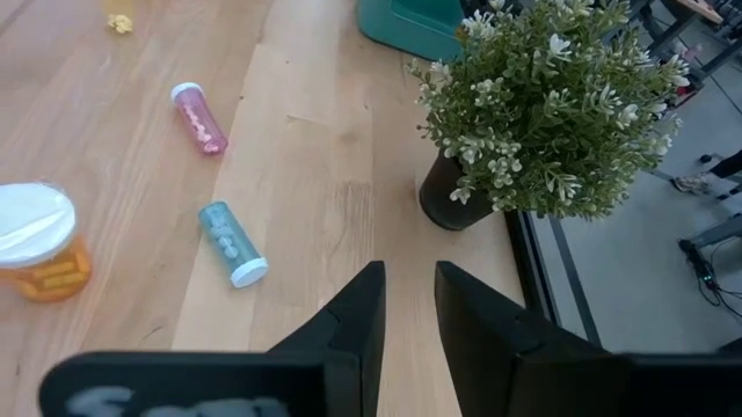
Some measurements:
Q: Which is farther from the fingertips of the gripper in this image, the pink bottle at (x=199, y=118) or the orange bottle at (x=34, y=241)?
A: pink bottle
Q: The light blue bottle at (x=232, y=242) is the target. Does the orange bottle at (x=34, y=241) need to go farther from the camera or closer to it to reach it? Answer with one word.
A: farther
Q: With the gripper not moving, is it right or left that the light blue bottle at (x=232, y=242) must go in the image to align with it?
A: right
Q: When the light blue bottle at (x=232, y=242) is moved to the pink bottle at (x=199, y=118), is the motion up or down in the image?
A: up
